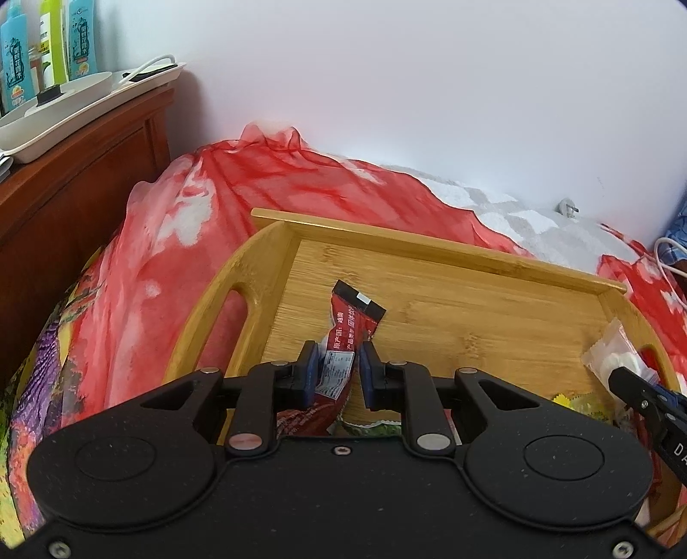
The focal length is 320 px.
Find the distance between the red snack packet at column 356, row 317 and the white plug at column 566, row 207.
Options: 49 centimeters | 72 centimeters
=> 49 centimeters
